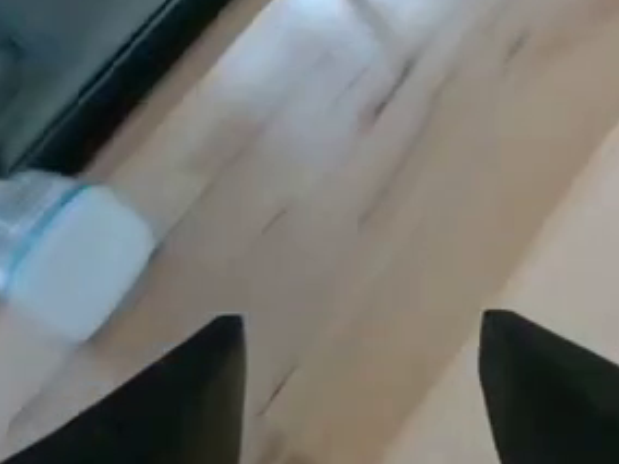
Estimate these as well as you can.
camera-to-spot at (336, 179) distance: 23.5 centimetres
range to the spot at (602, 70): 20.3 centimetres
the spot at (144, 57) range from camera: 34.9 centimetres
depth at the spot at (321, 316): 20.1 centimetres
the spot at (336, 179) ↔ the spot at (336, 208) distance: 1.3 centimetres
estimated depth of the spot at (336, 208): 22.6 centimetres
